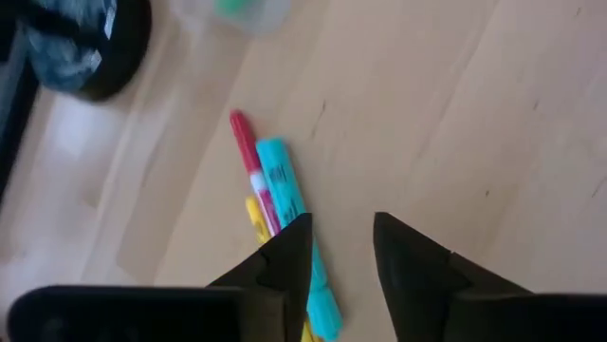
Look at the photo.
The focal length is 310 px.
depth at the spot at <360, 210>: 18.4 cm.
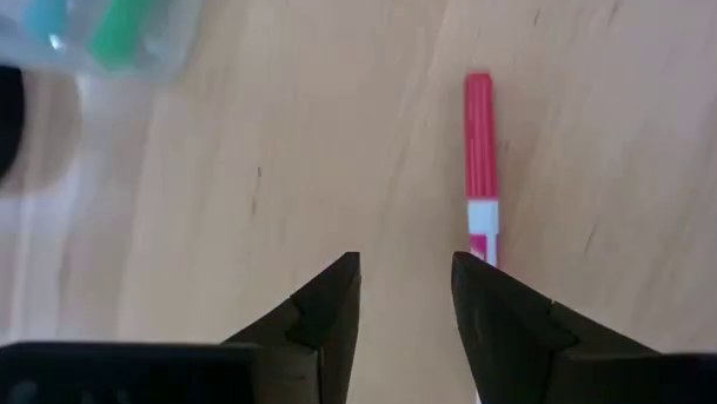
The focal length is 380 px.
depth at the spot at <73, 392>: 3.6 cm.
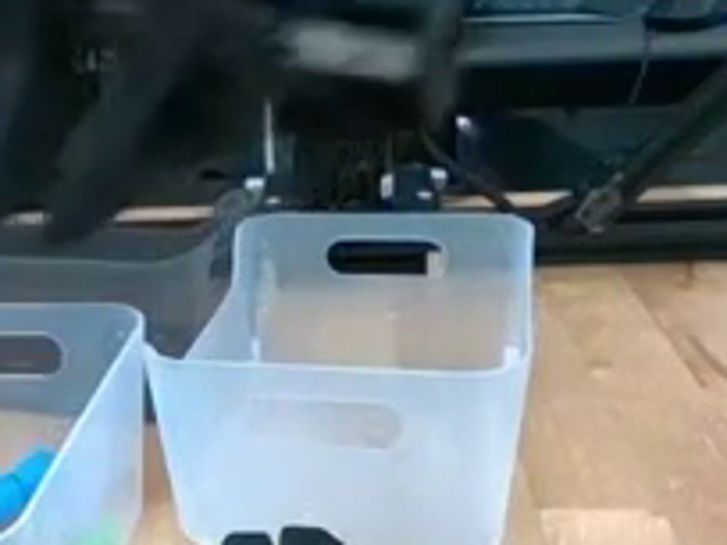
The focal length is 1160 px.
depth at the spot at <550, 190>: 79.5 cm.
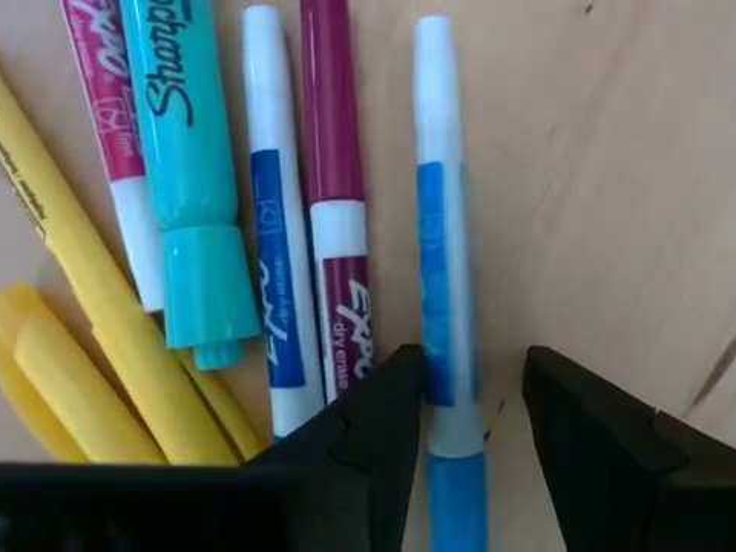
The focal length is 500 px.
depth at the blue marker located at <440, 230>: 10.3 cm.
